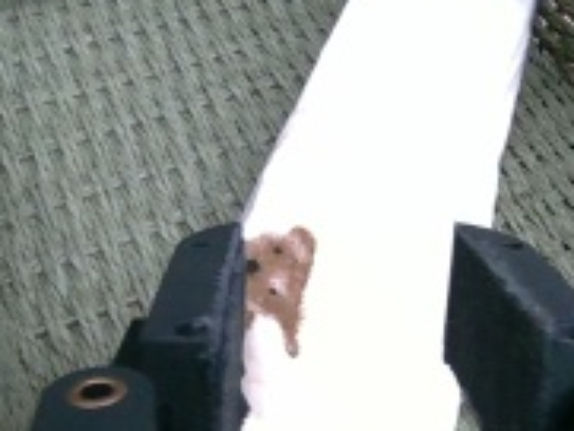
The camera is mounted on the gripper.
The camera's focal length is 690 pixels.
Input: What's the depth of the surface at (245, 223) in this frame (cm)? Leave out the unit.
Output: 22.7
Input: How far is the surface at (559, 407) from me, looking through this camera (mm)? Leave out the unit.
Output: 76
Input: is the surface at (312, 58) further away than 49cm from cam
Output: no
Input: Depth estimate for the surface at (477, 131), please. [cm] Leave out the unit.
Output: 25.3
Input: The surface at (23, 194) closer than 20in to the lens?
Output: yes
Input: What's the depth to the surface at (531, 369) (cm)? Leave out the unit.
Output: 7.8
